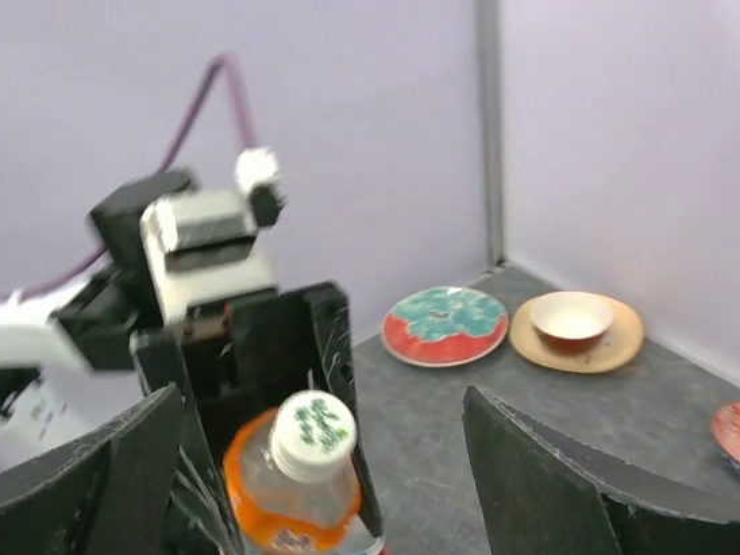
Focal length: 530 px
Along the tool axis, the bottle at 295,492 sits beyond the tool tip by 0.2 in.
Relative to the gripper, the bottle at 295,492 is on the left.
